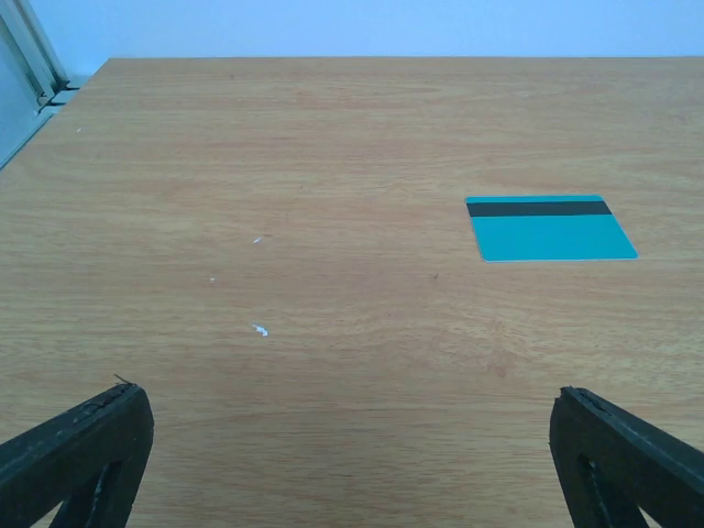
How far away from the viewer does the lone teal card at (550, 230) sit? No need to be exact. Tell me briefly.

Measured from the camera, the lone teal card at (550, 230) is 25 centimetres away.

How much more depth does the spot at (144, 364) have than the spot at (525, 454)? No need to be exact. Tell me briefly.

The depth of the spot at (144, 364) exceeds that of the spot at (525, 454) by 3 centimetres.

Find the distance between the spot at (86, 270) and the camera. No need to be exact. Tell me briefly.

The z-distance from the camera to the spot at (86, 270) is 23 centimetres.

